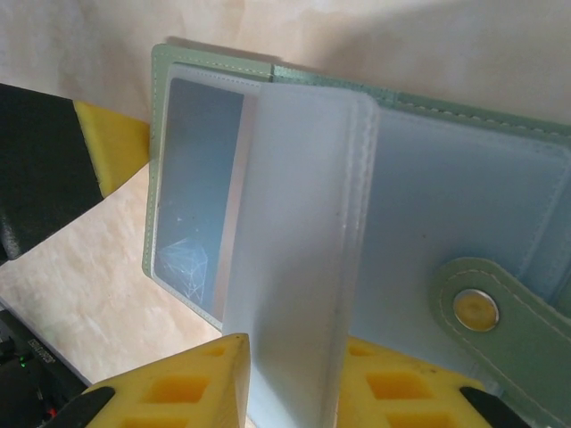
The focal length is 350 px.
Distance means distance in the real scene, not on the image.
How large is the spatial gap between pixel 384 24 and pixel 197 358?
3.70 inches

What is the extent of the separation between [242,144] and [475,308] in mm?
87

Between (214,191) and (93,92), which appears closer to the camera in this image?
(214,191)

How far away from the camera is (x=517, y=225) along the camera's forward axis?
80mm

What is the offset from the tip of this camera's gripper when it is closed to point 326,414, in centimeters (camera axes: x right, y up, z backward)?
(0.9, -0.8, 1.6)

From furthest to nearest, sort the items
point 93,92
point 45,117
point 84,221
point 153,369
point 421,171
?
1. point 84,221
2. point 93,92
3. point 45,117
4. point 421,171
5. point 153,369

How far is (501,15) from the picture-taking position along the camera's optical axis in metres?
0.077

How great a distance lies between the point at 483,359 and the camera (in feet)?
0.275

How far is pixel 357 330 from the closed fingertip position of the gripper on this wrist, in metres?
0.028

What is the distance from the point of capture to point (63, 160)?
119 millimetres

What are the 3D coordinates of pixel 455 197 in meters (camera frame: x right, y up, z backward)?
(0.043, 0.005, -0.088)

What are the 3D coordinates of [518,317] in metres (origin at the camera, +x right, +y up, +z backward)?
(0.052, -0.022, -0.077)

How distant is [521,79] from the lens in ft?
0.252

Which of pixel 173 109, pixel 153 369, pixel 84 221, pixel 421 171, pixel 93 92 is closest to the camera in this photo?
pixel 153 369

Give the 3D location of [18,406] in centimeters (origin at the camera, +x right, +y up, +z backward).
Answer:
(-21.1, -14.9, -27.5)

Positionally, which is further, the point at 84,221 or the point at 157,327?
the point at 84,221

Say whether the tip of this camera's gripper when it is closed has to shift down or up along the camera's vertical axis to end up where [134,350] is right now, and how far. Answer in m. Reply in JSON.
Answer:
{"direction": "down", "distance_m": 0.045}

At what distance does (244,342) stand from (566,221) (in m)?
0.077

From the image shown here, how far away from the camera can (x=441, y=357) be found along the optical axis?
97mm

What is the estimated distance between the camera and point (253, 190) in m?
0.094

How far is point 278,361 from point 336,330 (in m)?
0.021

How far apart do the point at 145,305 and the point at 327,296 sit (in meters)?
0.148

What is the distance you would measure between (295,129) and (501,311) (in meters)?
0.063

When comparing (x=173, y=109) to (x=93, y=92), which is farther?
(x=93, y=92)

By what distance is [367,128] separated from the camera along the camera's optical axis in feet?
0.225

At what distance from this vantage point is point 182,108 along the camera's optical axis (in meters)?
0.138

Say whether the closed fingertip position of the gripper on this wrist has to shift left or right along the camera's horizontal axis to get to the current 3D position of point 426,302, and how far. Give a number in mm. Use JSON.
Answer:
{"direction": "right", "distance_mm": 38}
